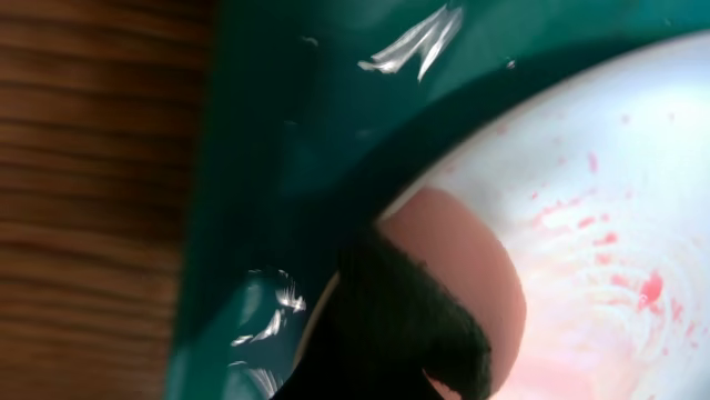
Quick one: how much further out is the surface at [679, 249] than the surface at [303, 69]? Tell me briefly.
2.8 cm more distance.

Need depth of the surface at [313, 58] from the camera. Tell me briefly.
7.5 cm, roughly.

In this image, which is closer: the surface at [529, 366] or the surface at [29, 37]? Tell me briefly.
Should be the surface at [29, 37].

